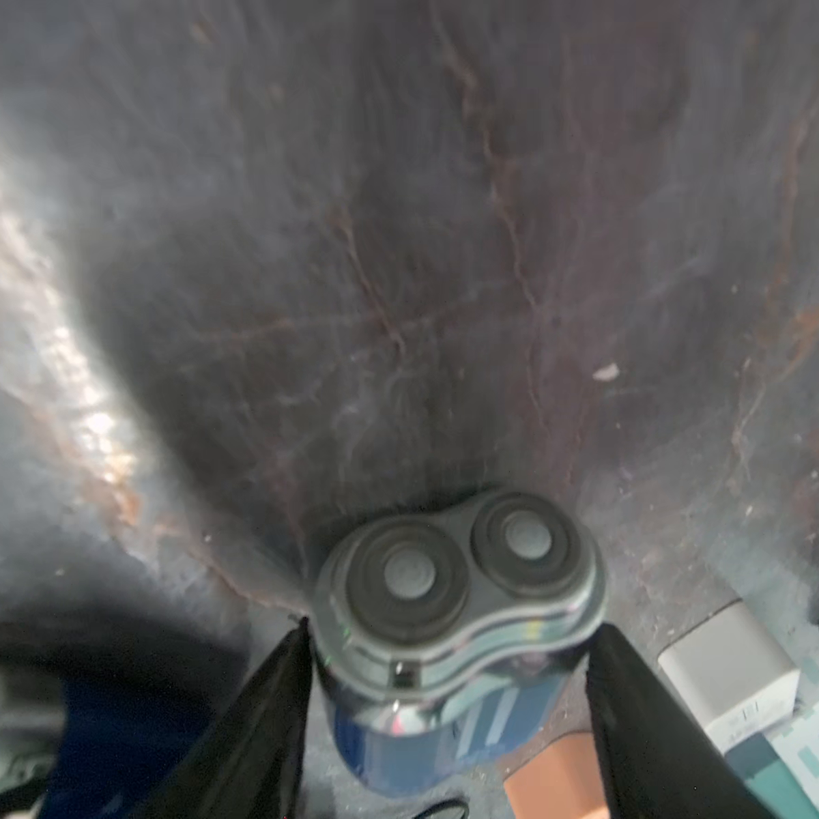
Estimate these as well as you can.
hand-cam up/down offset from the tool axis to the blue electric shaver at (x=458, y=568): Up 2.8 cm
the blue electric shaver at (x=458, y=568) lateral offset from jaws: Right 0.2 cm
